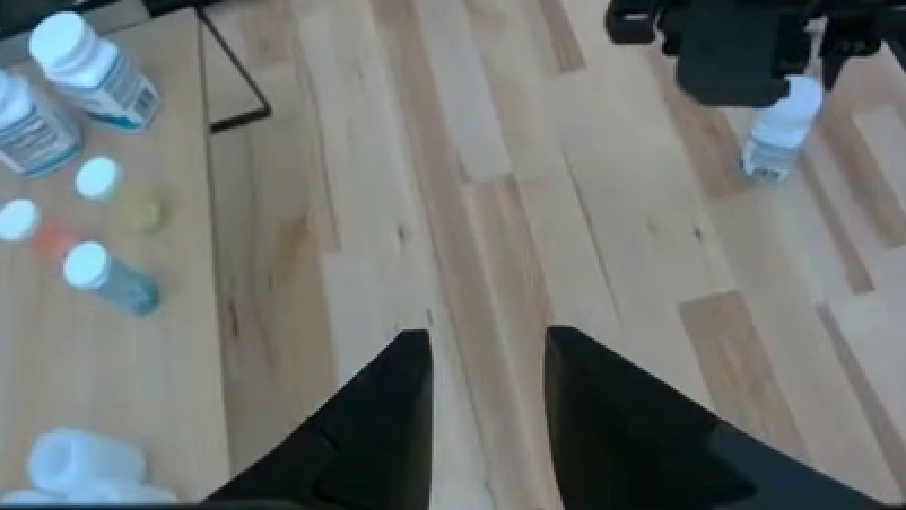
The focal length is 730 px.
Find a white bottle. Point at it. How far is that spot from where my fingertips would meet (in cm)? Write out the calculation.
Where the fingertips would meet: at (486, 364), depth ≈ 11.0 cm
White bottle: at (82, 59), depth ≈ 46.7 cm
Forward = object depth − fingertip depth = 46.7 − 11.0 = 35.7 cm
Right of the fingertips ≈ -22.6 cm
Down from the fingertips ≈ -13.3 cm
Total distance = √(forward² + right² + down²) = √(35.7² + (-22.6)² + (-13.3)²) = 44.3 cm
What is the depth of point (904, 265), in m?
0.517
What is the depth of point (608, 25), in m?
0.456
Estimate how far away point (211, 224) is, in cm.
48.2
